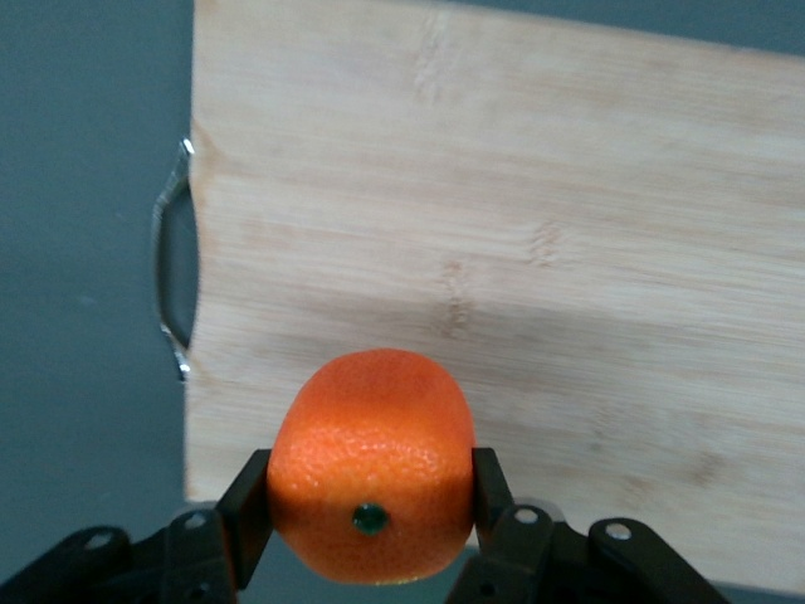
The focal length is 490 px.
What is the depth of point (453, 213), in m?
0.202
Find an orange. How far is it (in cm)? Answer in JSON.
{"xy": [370, 464], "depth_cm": 13.2}
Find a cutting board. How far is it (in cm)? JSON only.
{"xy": [549, 206], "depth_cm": 19.9}
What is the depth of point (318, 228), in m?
0.206
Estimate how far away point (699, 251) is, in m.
0.201
